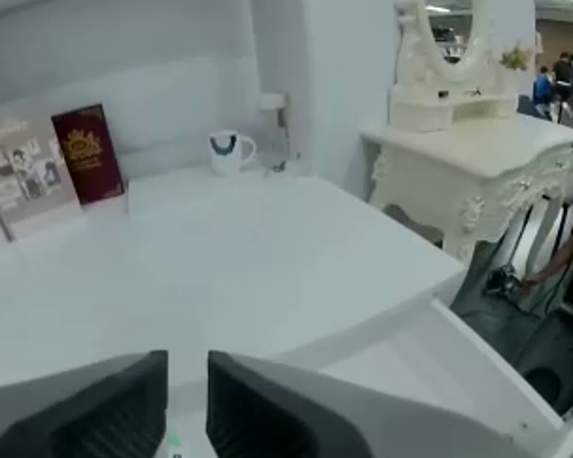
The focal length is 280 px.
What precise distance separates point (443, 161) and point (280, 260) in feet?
2.085

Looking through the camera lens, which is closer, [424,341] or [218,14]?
[424,341]

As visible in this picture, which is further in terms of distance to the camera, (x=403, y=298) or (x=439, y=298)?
(x=439, y=298)

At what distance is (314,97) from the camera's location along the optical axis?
0.573m

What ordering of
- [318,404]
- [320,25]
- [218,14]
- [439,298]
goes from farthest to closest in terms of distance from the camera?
[320,25] > [218,14] > [439,298] > [318,404]

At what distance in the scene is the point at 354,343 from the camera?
17.38 inches

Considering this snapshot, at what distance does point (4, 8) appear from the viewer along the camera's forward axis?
1.040ft

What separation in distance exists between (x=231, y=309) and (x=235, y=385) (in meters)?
0.247

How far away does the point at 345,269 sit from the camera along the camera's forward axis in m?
0.393

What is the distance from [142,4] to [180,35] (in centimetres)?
12.2

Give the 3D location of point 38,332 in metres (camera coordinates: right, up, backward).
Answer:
(-0.298, -0.141, -0.258)

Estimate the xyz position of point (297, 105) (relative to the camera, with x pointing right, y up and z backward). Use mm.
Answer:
(36, 274, -622)

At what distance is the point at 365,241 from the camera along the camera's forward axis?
1.482 feet

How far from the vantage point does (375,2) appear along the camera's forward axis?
817 mm

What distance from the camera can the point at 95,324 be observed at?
11.20 inches

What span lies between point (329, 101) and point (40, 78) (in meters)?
0.839

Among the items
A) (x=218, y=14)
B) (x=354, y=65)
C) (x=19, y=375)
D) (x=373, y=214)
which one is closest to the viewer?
(x=19, y=375)

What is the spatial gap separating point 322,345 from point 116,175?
58.3 cm

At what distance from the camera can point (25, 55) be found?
40.9 centimetres

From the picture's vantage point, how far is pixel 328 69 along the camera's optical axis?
2.749ft

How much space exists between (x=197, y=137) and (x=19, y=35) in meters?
0.537

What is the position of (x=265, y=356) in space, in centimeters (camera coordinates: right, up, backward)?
(-1.5, -12.5, -27.3)

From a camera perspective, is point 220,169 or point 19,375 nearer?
point 19,375
